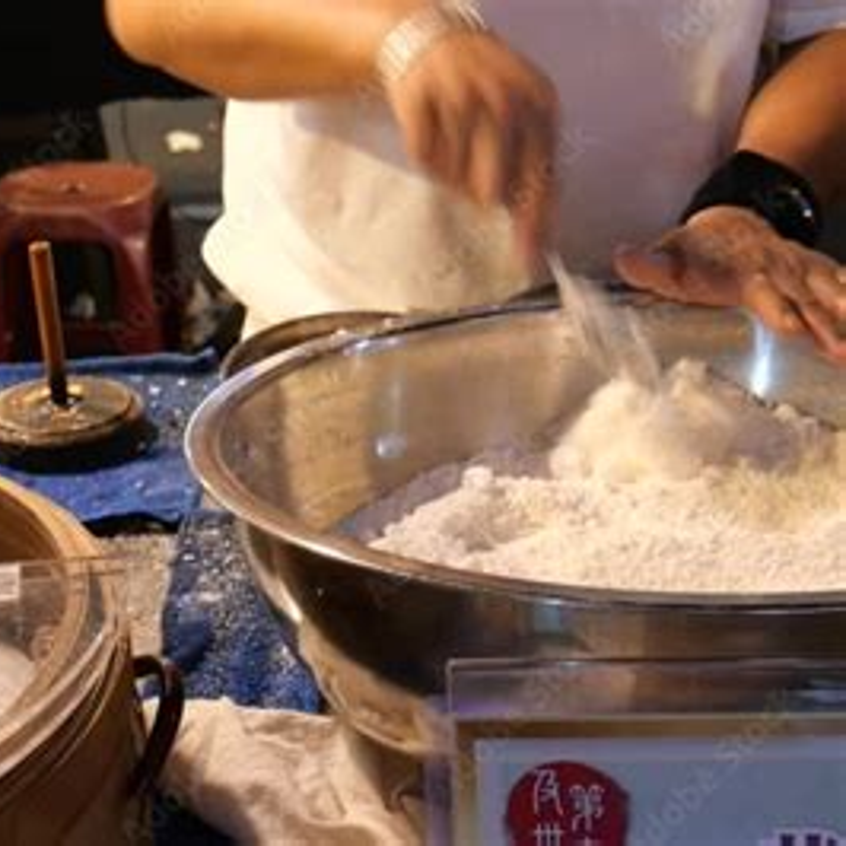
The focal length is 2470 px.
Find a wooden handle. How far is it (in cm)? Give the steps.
Position in the image: (49, 319)
Endpoints: (36, 243), (62, 405)
Span in the image = √((62 − 36)² + (405 − 243)²) = 164 px
Real span ≈ 13.5 cm
Distance = focal length × real span / span in the image = 2470 × 13.5 / 164 = 203.3 cm
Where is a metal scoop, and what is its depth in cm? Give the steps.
Position in the image: (605, 329)
Endpoints: (548, 256), (656, 389)
Span in the image = √((656 − 548)² + (389 − 256)²) = 171 px
Real span ≈ 11.8 cm
Distance = focal length × real span / span in the image = 2470 × 11.8 / 171 = 170.4 cm
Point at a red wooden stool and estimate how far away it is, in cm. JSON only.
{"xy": [77, 221], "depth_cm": 372.9}
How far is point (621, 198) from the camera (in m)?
2.022
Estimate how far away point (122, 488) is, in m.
2.035
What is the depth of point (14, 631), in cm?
148.6
